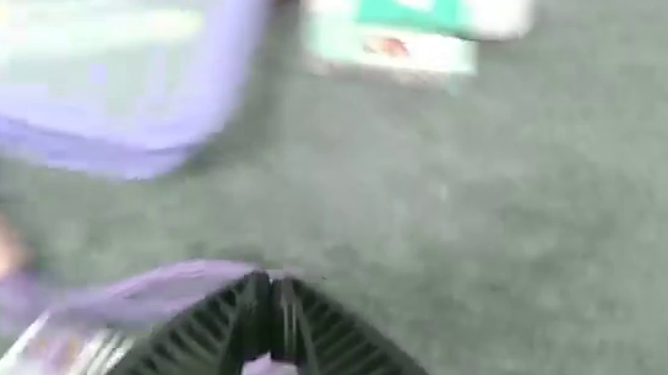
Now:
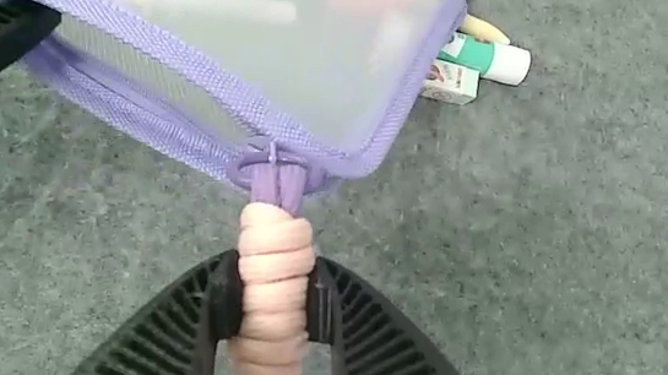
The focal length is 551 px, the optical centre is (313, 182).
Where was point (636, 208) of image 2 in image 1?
out of view
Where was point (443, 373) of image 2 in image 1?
on the gripper
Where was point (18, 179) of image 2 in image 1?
out of view
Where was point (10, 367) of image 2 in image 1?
out of view
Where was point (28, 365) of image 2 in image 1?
out of view
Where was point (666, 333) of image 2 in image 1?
out of view
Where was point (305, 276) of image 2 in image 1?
on the gripper
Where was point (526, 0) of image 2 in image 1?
out of view
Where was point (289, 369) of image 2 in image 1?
moved
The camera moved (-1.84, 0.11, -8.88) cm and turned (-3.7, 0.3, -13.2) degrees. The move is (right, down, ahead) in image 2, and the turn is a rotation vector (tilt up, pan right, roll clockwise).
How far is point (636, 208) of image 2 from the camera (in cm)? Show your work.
In image 1: out of view, so can't triangulate
Depth by eye ≈ 30.4 cm
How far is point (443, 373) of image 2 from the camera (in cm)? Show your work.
In image 1: it moves with the camera, so can't triangulate
Depth by eye ≈ 9.3 cm
